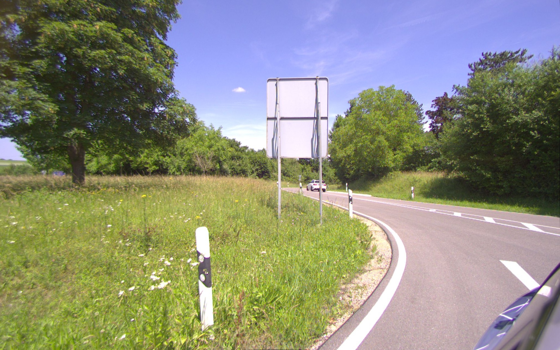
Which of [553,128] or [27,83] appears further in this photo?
[553,128]

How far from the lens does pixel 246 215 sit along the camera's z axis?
7973 mm

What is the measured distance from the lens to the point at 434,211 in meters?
12.8

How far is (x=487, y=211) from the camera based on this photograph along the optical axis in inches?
547

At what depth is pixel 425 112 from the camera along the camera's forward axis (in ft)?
184

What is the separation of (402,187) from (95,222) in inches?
1082

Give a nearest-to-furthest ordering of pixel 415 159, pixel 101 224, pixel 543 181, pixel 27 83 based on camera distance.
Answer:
1. pixel 101 224
2. pixel 27 83
3. pixel 543 181
4. pixel 415 159

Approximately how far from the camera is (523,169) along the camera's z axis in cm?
1766

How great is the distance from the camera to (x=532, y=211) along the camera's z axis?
556 inches

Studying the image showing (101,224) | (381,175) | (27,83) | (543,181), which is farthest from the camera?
(381,175)

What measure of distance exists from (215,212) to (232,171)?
42.4 m

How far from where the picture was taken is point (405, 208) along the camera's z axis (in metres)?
13.4

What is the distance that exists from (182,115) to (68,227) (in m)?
9.27

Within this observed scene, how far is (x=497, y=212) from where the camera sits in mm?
13027

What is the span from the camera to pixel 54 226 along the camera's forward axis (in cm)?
528

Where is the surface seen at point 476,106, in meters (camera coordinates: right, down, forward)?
(13.22, -4.18, 19.11)

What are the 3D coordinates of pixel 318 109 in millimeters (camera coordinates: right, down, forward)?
(1323, -1850, 8961)

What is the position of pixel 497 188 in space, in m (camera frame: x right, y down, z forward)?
(14.54, 1.06, 19.04)

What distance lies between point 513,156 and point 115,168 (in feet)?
177

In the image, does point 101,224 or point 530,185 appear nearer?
point 101,224

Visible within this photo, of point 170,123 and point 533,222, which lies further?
point 170,123

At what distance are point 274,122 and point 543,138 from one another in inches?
667

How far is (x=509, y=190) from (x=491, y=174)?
4.69 feet
